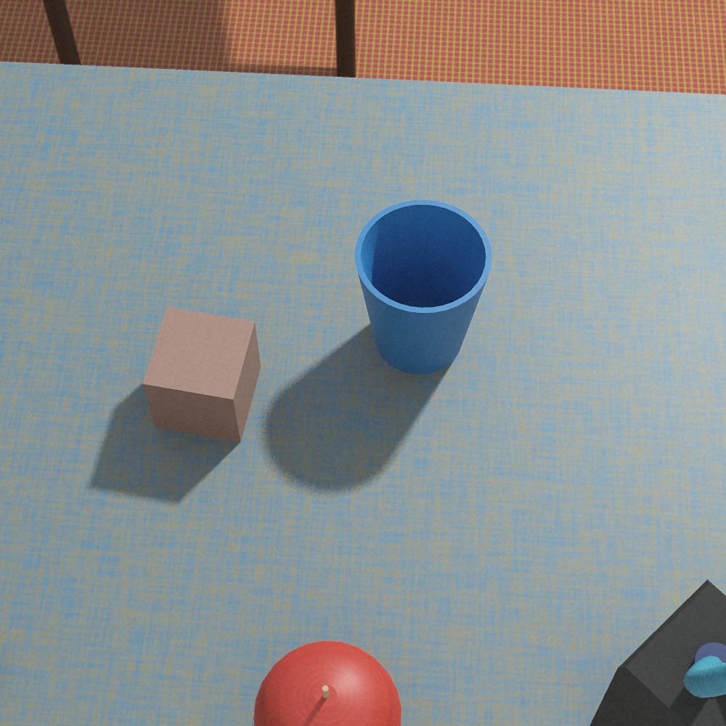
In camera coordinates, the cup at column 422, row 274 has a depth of seventy-four centimetres.
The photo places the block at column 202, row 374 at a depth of sixty-nine centimetres.
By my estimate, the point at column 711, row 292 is seventy-six centimetres from the camera.
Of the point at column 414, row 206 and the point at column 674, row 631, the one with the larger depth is the point at column 414, row 206.
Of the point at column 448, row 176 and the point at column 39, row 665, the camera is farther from the point at column 448, row 176.
